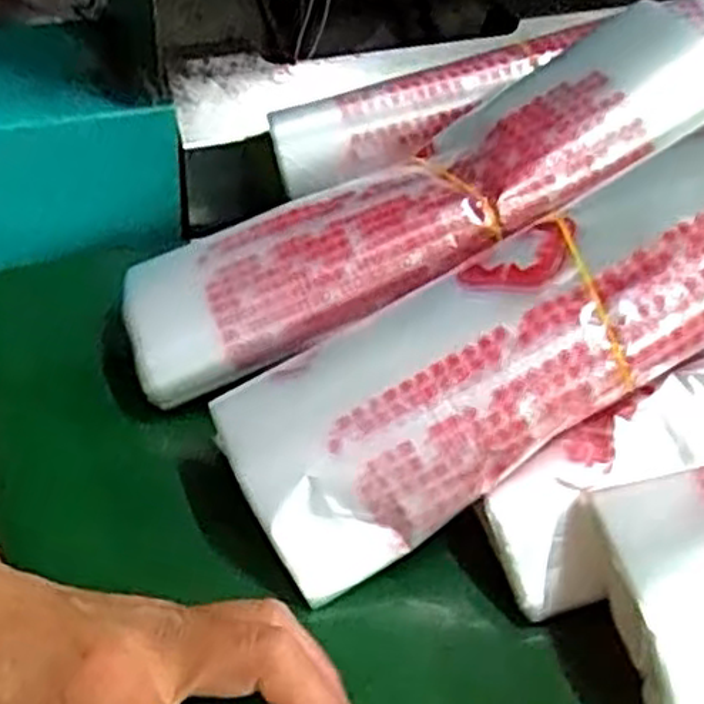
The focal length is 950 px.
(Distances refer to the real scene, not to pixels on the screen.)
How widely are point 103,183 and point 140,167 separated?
2.2cm

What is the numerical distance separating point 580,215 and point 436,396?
0.339 ft

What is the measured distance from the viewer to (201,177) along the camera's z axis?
0.570m

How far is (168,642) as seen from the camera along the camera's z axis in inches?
11.47

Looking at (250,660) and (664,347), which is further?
(664,347)

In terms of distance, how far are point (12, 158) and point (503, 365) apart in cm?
28.2

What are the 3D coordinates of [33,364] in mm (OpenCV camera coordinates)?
(-181, 7, 542)

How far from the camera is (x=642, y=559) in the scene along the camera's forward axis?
1.129ft

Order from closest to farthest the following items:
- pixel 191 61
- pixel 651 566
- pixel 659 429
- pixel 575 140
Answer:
pixel 651 566, pixel 659 429, pixel 575 140, pixel 191 61

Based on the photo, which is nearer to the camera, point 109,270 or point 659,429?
point 659,429

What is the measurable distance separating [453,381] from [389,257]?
0.276ft

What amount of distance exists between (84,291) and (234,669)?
0.313 metres

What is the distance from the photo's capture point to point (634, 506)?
354mm

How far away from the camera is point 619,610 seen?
0.356 meters

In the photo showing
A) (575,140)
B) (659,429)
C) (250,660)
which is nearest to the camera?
(250,660)

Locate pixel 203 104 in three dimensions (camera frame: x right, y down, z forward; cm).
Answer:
(-8.3, -13.8, 52.9)

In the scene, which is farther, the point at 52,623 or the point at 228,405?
the point at 228,405

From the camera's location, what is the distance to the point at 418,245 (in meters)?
0.431

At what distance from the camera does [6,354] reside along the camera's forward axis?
53.7 centimetres

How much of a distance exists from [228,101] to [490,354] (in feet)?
0.814

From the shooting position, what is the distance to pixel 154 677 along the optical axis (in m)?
0.281

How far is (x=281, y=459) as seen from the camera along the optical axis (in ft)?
1.225

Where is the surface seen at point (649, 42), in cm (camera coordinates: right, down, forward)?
(14.7, -15.3, 46.9)
